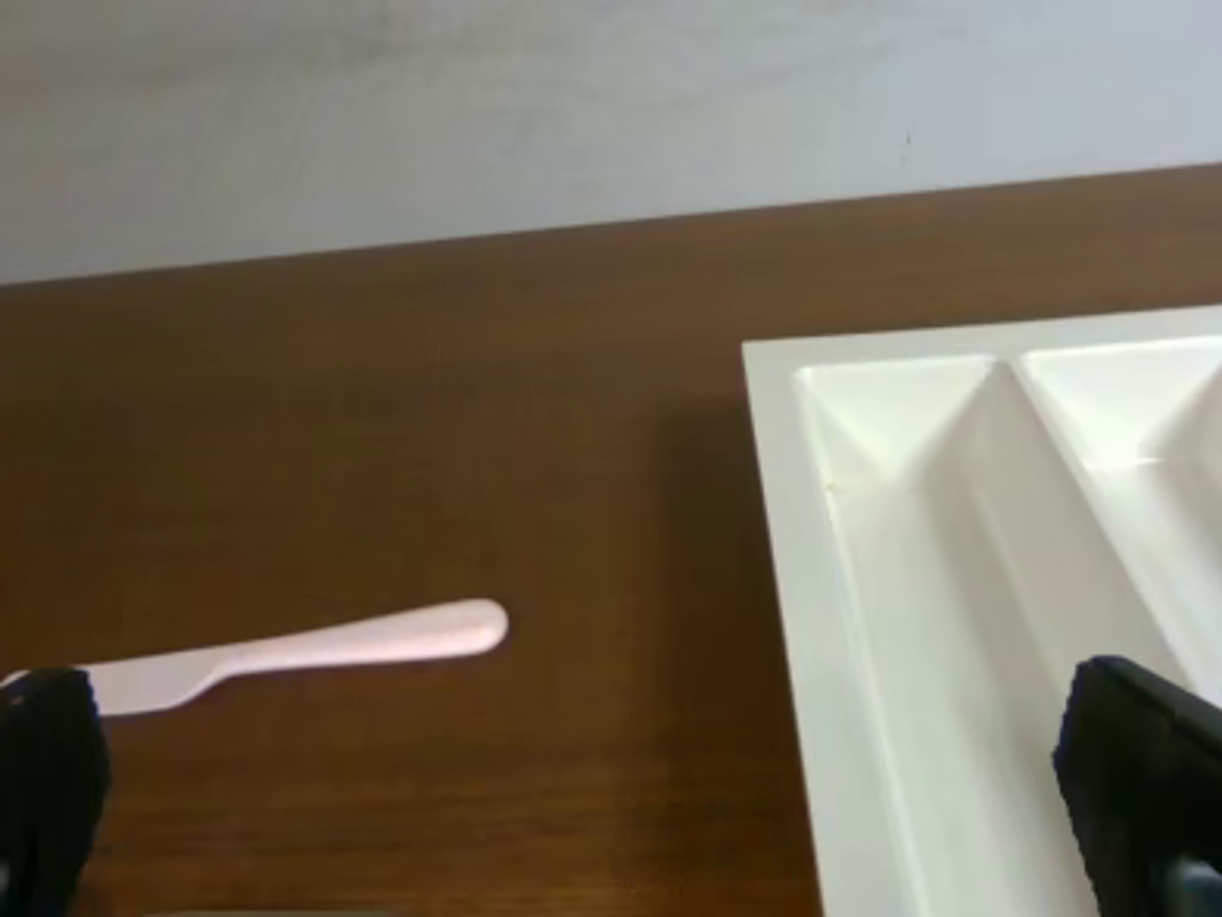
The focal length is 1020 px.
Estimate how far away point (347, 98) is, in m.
0.574
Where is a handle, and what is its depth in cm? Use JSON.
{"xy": [444, 631], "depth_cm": 33.2}
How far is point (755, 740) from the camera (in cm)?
28.4
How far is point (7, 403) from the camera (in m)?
0.504
